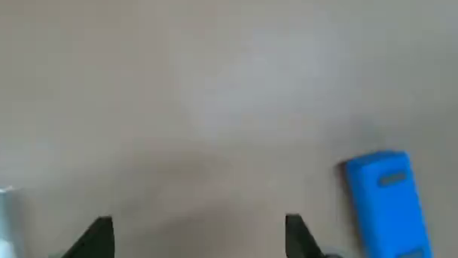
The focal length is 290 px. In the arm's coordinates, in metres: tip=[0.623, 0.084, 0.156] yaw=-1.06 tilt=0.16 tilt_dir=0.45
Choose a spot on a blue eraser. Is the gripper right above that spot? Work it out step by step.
Blue eraser: pixel (380, 176)
Going straight down, the gripper lands at: (209, 173)
Offset right in the picture: about 0.162 m
Offset up in the picture: about -0.001 m
Picture right, in the arm's axes = (cos(yaw), sin(yaw)) = (cos(-1.06), sin(-1.06)) = (0.489, -0.872)
Picture up, in the arm's axes = (-sin(yaw), cos(yaw)) = (0.872, 0.489)
Move = offset right * picture right + offset up * picture up = 0.162 * (0.489, -0.872) + (-0.001) * (0.872, 0.489) = (0.078, -0.142) m
Goal = tip + move = (0.623, 0.084) + (0.078, -0.142) = (0.701, -0.058) m
Length of the move = sqrt(0.078^2 + (-0.142)^2) = 0.162 m
Lined up (within 0.02 m)? 0.162 >= 0.02, so no
